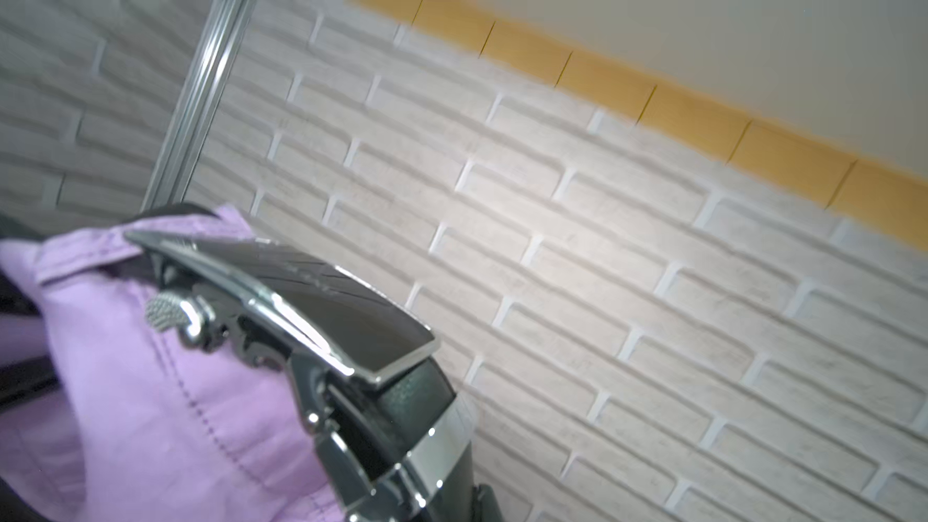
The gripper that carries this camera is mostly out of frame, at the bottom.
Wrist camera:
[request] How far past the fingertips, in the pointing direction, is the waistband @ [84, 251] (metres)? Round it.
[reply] ~0.04 m
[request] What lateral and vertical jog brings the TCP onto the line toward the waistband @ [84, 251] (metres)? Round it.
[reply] Left 0.11 m, up 0.06 m
